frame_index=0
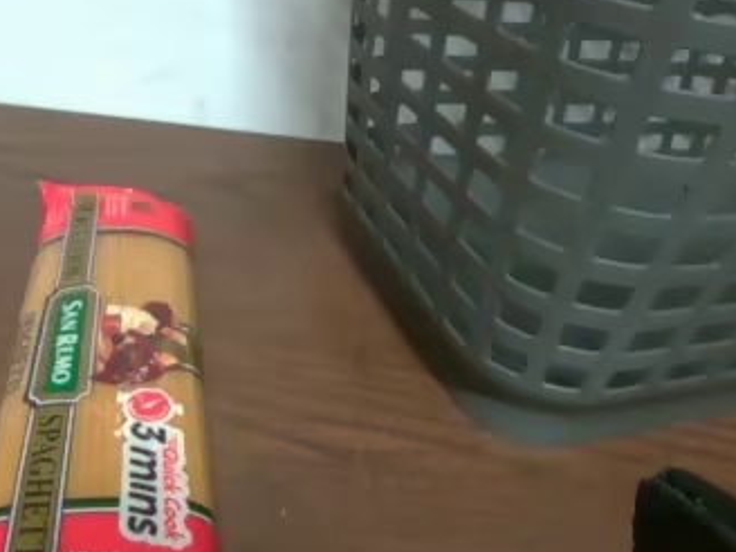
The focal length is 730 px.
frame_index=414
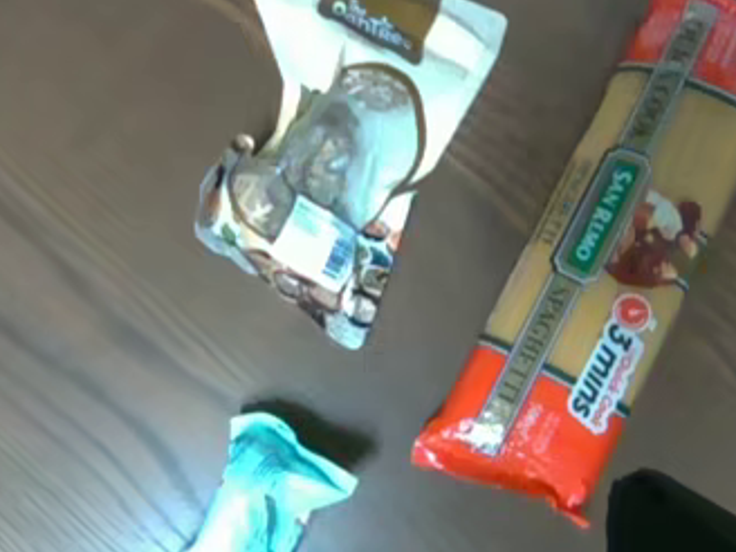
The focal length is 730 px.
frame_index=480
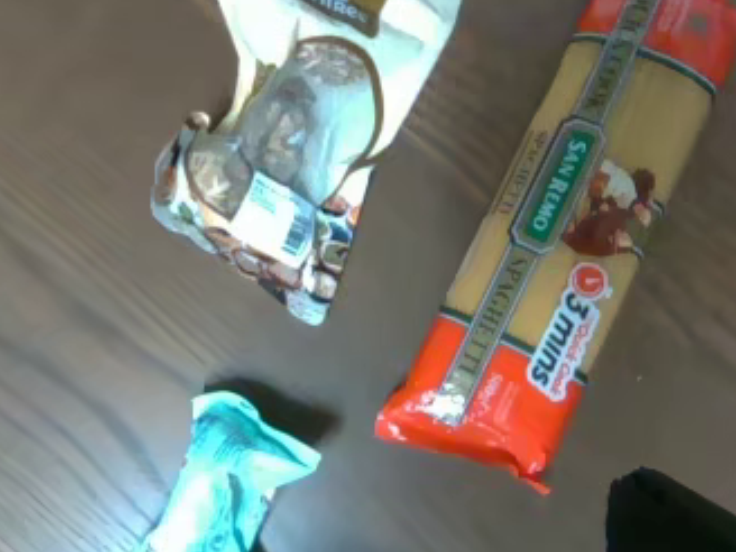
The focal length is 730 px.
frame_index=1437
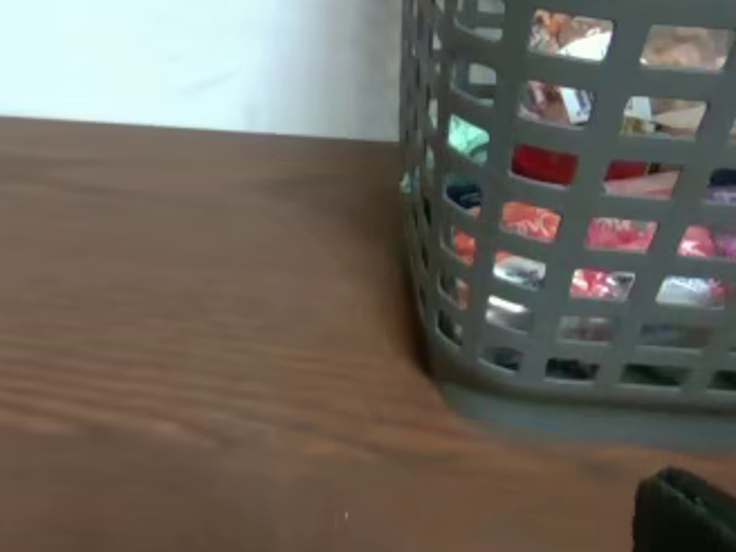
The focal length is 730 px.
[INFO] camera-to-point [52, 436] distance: 31.2 cm
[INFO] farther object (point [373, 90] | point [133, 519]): point [373, 90]
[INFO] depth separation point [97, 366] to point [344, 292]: 8.0 cm
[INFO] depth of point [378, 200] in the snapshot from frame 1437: 53.3 cm
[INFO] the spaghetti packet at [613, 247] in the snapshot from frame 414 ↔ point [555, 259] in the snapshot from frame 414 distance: 3.1 cm
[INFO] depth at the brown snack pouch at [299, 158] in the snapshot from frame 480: 42.6 cm
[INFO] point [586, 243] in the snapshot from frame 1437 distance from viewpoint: 27.3 cm
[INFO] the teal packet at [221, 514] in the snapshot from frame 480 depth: 37.8 cm
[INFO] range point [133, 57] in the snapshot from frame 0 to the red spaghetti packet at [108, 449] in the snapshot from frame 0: 39.7 cm
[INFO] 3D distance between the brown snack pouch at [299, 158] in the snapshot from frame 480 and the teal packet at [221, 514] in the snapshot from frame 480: 20.3 cm
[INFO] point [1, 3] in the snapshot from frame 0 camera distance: 52.9 cm
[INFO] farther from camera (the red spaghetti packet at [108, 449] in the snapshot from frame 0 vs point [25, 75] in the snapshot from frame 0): point [25, 75] in the snapshot from frame 0
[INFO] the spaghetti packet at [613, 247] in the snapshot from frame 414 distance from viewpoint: 41.2 cm
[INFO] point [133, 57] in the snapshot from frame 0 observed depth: 56.5 cm
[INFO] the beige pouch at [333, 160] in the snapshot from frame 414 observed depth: 42.7 cm
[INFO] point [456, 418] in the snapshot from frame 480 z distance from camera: 39.8 cm
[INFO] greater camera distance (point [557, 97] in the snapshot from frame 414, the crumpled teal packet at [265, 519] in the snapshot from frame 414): point [557, 97] in the snapshot from frame 414
